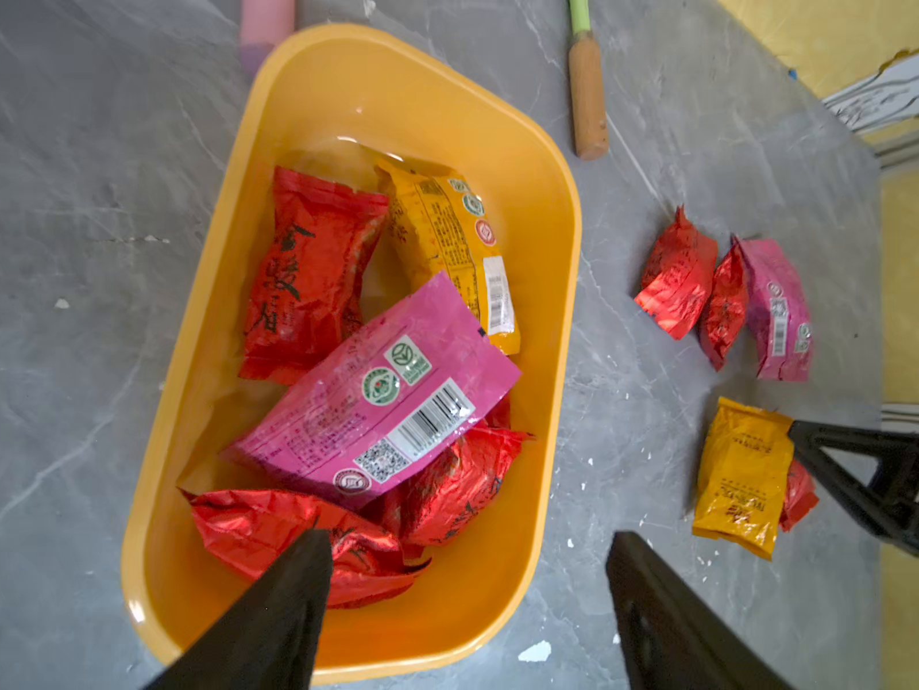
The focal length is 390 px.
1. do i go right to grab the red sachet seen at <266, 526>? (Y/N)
N
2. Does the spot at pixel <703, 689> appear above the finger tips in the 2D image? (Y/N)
N.
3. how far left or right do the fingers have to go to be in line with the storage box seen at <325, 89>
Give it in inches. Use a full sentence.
To line the gripper up with the storage box seen at <325, 89>, it needs to move 2.5 in left.
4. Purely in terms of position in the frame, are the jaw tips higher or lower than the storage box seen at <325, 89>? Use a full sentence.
In the frame, the jaw tips appear lower than the storage box seen at <325, 89>.
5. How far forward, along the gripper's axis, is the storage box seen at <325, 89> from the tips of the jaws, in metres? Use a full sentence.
The forward offset of the storage box seen at <325, 89> from the gripper's fingertips along the tool axis is 0.148 m.
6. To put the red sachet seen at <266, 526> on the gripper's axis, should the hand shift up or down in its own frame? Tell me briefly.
It's down.
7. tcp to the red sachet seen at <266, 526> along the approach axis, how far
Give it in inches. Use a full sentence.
In the pointing direction, the distance still to close between the jaws and the red sachet seen at <266, 526> is 1.5 in.
